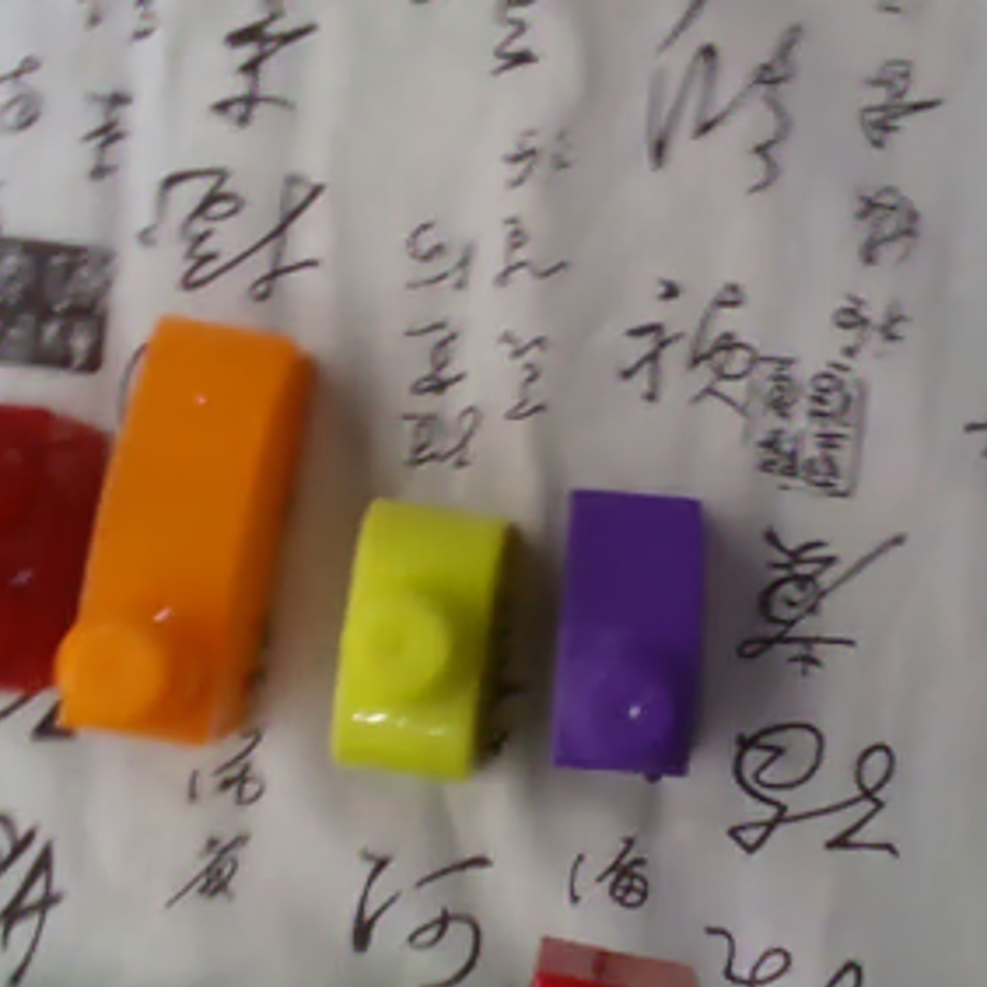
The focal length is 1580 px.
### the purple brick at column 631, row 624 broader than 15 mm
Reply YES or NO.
YES

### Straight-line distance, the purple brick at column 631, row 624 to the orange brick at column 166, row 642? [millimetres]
~97 mm

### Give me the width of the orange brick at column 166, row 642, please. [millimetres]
Around 41 mm, I'd say.

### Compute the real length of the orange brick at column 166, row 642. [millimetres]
close to 93 mm

